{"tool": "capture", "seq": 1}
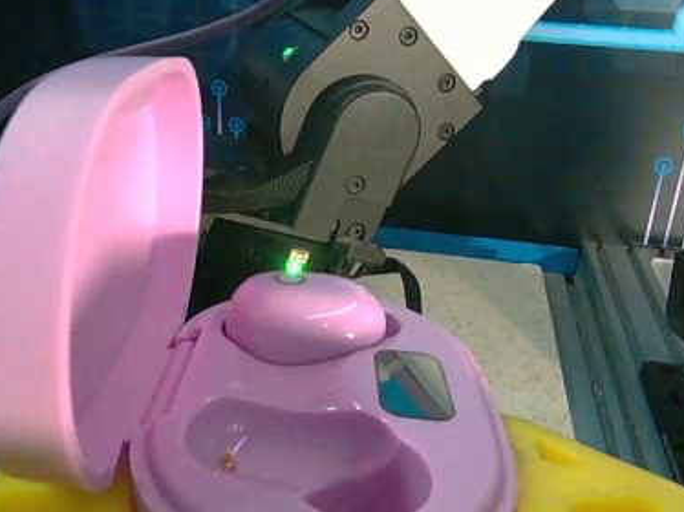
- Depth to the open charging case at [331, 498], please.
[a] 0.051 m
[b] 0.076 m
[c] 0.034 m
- b
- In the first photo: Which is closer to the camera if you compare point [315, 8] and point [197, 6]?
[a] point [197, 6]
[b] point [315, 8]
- b
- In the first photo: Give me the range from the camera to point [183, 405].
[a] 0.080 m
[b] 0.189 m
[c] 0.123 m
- a
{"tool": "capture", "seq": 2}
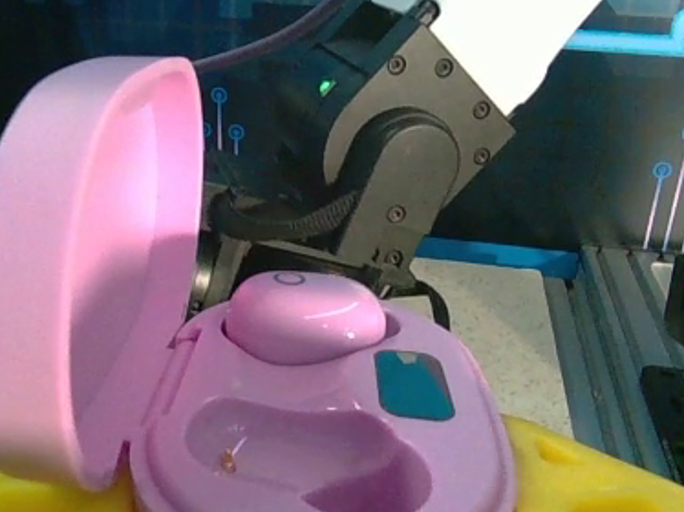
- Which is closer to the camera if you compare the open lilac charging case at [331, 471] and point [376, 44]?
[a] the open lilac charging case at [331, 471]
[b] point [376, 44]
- a
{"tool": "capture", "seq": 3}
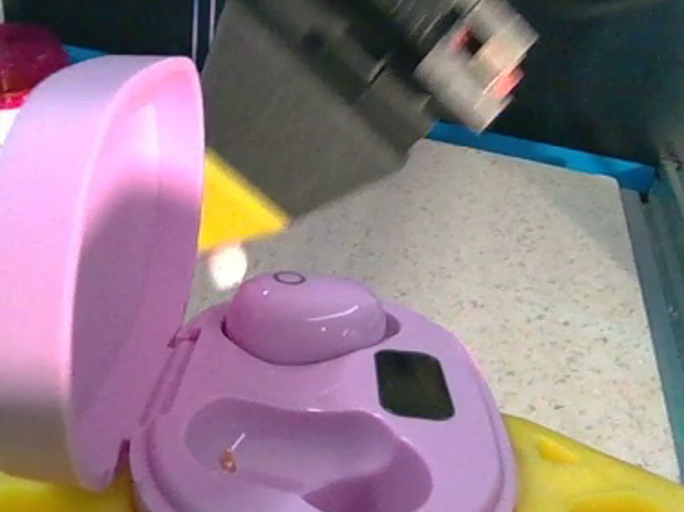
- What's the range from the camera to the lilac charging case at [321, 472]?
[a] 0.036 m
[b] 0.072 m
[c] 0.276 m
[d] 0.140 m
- b
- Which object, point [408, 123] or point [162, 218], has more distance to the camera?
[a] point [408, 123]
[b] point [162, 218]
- a
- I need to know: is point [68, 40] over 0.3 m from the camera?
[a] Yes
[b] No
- a
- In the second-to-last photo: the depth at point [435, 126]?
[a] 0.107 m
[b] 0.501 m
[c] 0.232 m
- c
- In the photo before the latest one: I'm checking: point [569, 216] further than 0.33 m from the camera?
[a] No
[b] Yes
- b
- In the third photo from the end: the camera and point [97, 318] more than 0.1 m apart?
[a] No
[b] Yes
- a
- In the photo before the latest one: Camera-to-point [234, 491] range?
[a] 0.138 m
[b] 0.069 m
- b
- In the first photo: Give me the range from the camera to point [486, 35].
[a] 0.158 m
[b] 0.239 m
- b
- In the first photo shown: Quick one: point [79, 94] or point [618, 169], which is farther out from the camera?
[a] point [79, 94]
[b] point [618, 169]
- b
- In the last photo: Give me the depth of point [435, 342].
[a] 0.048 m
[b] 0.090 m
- b
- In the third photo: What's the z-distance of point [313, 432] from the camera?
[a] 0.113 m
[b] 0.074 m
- b
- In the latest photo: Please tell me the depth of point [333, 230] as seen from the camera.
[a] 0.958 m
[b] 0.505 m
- b
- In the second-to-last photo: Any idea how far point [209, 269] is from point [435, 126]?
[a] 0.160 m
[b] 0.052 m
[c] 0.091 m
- c
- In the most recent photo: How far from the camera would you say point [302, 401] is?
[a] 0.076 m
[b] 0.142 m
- a
